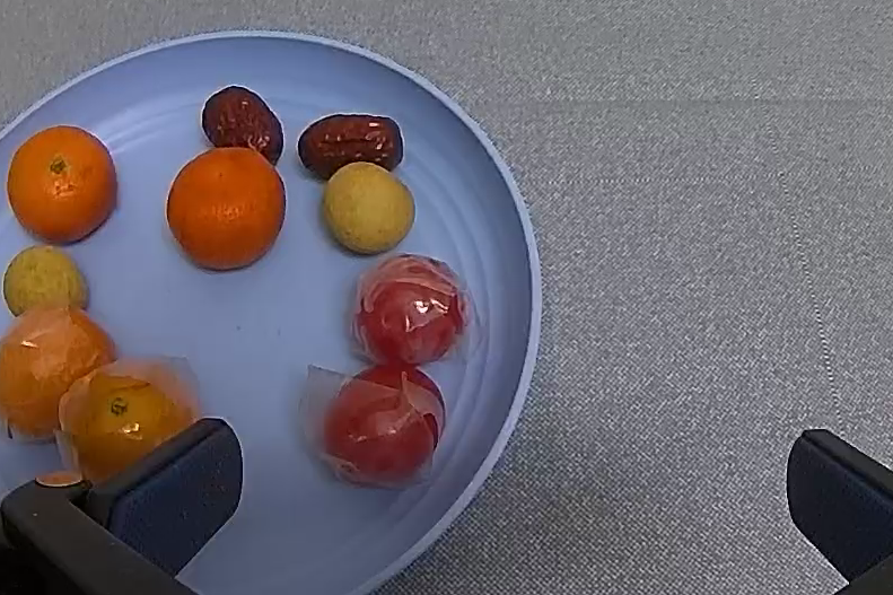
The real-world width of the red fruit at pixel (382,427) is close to 3.0 cm.
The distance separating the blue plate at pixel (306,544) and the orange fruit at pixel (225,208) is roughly 9.9 cm.
